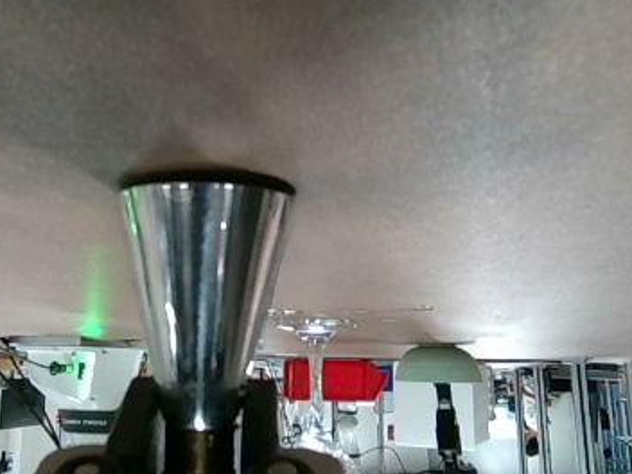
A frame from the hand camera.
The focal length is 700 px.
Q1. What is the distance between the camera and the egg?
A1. This image doesn't seem to have an egg in it.

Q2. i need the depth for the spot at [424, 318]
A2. Somewhere near 553mm.

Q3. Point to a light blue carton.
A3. The camera can't see the light blue carton from here.

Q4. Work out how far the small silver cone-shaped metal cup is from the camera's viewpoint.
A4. I'd estimate 136mm.

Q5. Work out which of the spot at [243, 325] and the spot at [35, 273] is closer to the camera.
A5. It looks like the spot at [243, 325] is nearer.

